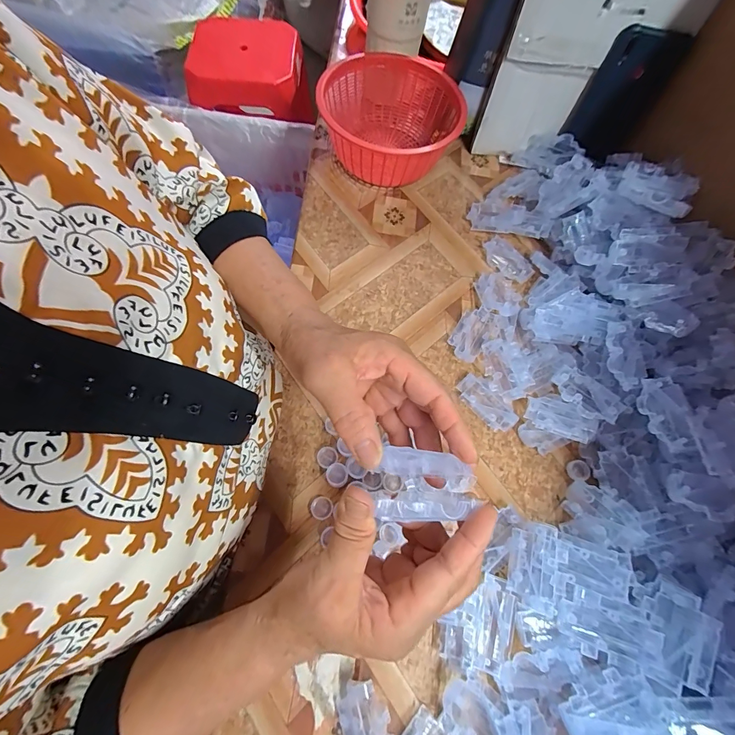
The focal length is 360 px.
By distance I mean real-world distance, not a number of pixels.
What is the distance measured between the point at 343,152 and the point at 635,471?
1.606 feet

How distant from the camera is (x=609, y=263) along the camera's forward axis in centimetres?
38.5

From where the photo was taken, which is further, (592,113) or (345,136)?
(592,113)

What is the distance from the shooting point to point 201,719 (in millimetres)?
223

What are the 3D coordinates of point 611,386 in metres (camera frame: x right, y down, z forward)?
(0.252, 0.019, 0.374)

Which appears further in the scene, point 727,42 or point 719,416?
point 727,42

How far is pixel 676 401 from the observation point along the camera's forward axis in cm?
33.2

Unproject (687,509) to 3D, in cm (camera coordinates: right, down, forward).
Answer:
(26.7, 11.9, 30.4)

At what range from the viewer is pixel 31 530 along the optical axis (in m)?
0.153

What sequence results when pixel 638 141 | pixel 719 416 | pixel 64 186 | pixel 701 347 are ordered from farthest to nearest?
pixel 638 141
pixel 701 347
pixel 719 416
pixel 64 186

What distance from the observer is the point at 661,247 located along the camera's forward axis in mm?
372

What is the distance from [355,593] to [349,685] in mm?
156

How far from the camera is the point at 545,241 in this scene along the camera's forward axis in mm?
469

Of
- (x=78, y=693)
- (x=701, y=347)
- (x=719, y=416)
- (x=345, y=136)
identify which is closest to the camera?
(x=78, y=693)

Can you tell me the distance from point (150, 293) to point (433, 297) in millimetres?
315

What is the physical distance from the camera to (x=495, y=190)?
495mm

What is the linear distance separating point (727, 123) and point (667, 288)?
0.236 meters

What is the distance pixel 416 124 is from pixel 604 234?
1.025 ft

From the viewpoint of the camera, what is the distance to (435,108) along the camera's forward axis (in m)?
0.507

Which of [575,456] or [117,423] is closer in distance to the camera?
[117,423]

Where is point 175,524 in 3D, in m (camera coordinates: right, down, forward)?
(-0.109, 0.089, 0.207)

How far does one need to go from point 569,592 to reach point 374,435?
23.1 centimetres

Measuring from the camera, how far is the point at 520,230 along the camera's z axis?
461mm
